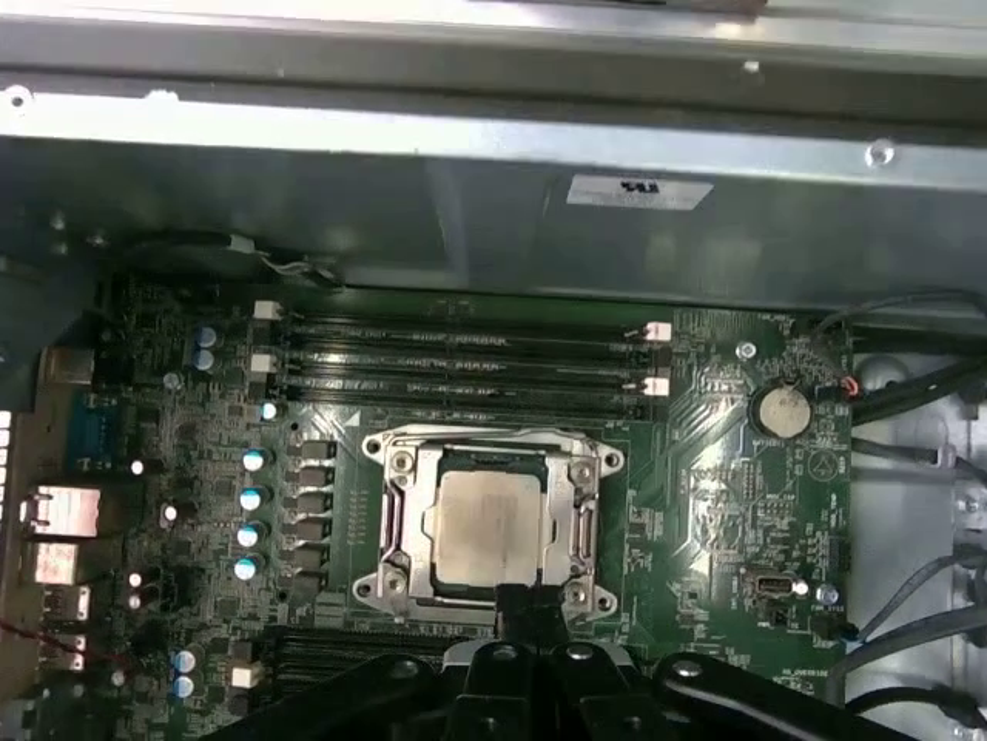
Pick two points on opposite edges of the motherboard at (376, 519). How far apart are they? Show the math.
True size ≈ 29.9 cm
Edges: (45, 504), (847, 541)
Size in the image = √((847 − 45)² + (541 − 504)²) = 803 px
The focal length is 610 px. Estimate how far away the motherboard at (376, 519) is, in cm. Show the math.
Depth = focal length × true size / size in the image = 610 × 29.9 / 803 = 22.7 cm
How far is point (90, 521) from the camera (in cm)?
21.2
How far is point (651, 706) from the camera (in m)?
0.091
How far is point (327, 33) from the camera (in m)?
0.097
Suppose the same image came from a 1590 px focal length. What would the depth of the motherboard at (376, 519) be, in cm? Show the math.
Depth = focal length × true size / size in the image = 1590 × 29.9 / 803 = 59.2 cm
